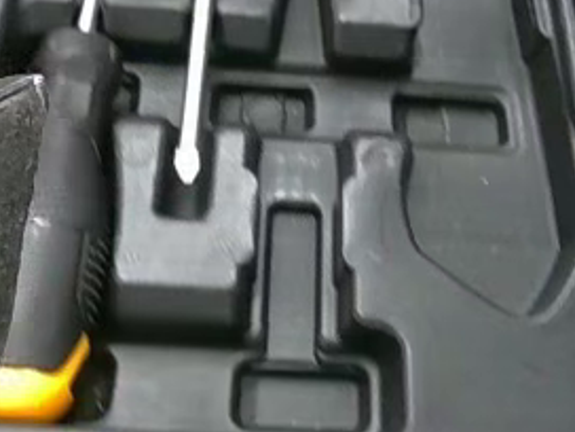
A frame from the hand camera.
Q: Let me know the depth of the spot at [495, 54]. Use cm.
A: 20.8 cm
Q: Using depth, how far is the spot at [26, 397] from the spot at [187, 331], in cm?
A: 3.3 cm
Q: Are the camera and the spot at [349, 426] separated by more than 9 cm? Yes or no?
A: yes
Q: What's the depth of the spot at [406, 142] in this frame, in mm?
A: 187 mm
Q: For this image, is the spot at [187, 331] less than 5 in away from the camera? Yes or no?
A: no
